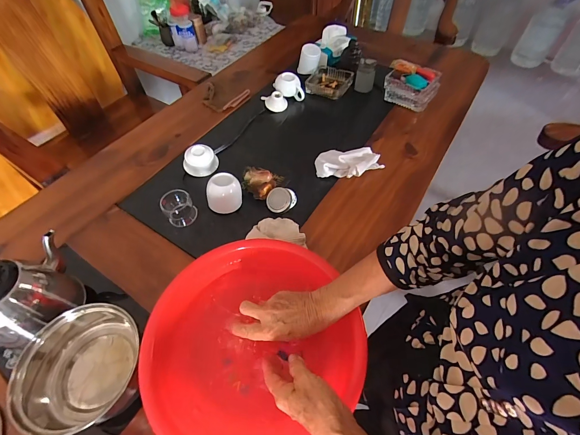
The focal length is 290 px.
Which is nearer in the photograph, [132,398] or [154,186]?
[132,398]

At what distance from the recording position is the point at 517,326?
230mm

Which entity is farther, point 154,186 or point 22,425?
point 154,186

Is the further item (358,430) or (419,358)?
(419,358)

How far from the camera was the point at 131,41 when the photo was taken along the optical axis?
56.43 inches

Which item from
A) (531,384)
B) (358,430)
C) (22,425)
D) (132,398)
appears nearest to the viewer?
(531,384)

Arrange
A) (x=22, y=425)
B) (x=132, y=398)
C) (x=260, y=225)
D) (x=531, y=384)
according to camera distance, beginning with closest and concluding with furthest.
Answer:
(x=531, y=384)
(x=22, y=425)
(x=132, y=398)
(x=260, y=225)

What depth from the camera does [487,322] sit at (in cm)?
25.7

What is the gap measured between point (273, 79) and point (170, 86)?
65.8cm

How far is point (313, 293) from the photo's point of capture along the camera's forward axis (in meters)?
0.42

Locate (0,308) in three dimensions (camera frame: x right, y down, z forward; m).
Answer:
(-0.412, 0.129, 0.416)

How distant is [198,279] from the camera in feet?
1.57

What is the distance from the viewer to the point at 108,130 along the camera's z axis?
1.34 metres

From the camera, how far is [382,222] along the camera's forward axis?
24.64 inches

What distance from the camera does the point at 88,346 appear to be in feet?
1.53

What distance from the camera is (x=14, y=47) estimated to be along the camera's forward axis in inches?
40.88

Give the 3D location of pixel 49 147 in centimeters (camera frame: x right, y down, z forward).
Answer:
(-100.4, -29.3, 121.9)

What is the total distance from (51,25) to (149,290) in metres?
1.28

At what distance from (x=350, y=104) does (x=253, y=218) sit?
521 mm

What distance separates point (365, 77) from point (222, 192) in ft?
1.89

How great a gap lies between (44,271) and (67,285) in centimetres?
5.0

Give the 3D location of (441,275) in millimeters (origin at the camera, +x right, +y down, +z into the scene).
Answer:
(195, 74, 377)

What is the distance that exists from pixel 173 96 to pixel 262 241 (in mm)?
1212
